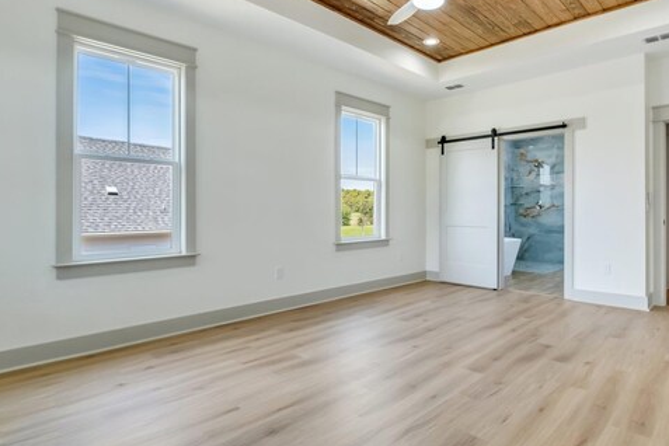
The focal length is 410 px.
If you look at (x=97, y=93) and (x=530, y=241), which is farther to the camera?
(x=530, y=241)

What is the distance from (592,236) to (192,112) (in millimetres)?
4402

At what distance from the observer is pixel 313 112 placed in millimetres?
4693

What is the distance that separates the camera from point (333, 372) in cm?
276

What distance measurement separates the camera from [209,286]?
12.9 feet

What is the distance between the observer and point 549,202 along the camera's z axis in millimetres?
7157

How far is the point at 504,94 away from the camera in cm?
517

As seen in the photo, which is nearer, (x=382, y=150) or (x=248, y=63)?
(x=248, y=63)

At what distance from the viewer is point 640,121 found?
13.0 ft

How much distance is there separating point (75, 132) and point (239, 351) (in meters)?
2.04

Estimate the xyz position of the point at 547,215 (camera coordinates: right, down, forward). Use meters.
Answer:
(3.98, -0.14, 7.20)

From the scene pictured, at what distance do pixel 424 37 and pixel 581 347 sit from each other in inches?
138

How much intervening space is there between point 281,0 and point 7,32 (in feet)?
6.33

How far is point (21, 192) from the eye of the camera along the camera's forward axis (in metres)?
3.02

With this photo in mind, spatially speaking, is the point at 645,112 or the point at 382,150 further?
the point at 382,150

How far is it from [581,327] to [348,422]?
103 inches

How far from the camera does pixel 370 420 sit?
2114 mm

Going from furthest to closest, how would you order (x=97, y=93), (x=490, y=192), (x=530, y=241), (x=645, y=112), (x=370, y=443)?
(x=530, y=241)
(x=490, y=192)
(x=645, y=112)
(x=97, y=93)
(x=370, y=443)

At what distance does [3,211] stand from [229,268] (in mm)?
1688

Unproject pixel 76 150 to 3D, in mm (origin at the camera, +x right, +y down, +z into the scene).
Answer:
(-1890, -542, 3254)

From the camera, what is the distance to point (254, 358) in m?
3.08

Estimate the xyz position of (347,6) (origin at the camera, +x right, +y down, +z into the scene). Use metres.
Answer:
(0.14, -2.09, 3.89)

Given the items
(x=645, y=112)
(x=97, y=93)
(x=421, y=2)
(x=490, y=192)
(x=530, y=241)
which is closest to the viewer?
(x=421, y=2)
